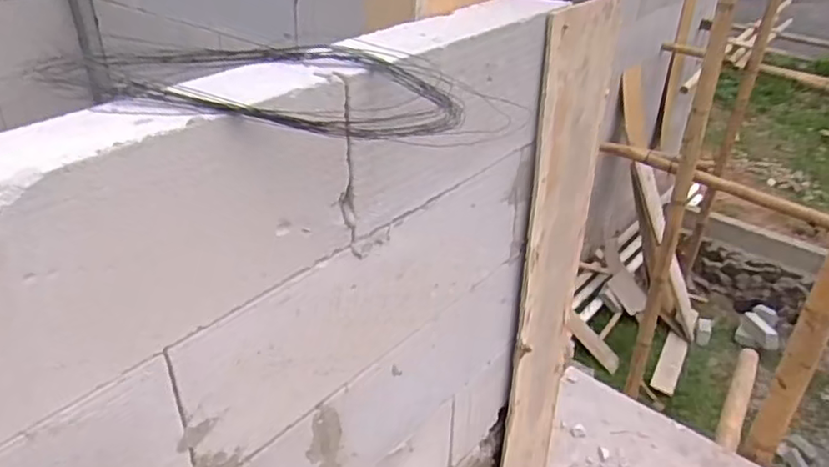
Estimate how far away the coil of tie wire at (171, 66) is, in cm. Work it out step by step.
Opposite edges: (36, 60), (464, 117)
Actual span ≈ 41.6 cm
Span in the image = sqrt((464 - 36)^2 + (117 - 60)^2) = 432 px
Focal length ≈ 640 px
Depth = focal length * actual span / span in the image = 640 * 41.6 / 432 = 61.6 cm
